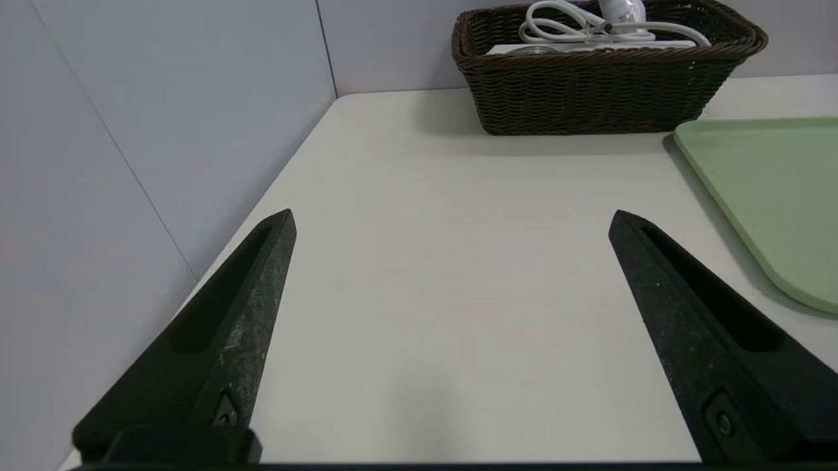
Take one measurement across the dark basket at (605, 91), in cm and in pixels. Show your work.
Actual size ≈ 25.8 cm
Edge pixels: (461, 72), (741, 62)
Apparent size = √((741 - 461)² + (72 - 62)²) = 280 px
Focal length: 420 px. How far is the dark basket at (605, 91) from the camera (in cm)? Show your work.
Distance from the camera = focal length × actual size / apparent size = 420 × 25.8 / 280 = 38.7 cm
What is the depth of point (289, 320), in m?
0.31
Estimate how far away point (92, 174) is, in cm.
26.5
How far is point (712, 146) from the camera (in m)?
0.42
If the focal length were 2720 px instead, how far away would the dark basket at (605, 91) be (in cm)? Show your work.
Distance from the camera = focal length × actual size / apparent size = 2720 × 25.8 / 280 = 250.6 cm
